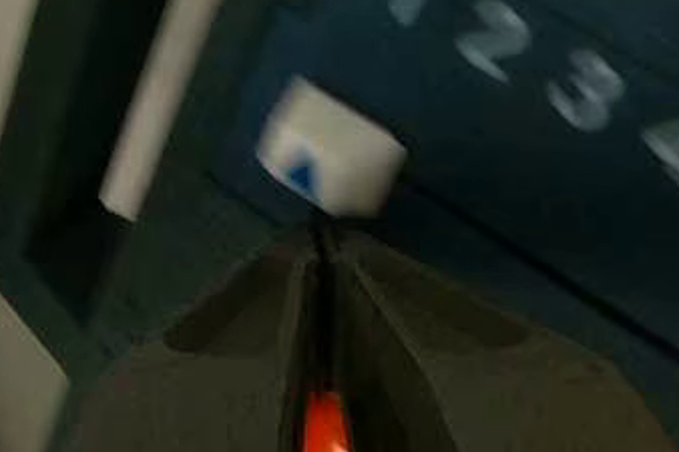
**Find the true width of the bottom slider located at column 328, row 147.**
It's about 0.6in across.

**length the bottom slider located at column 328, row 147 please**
0.9in or so.

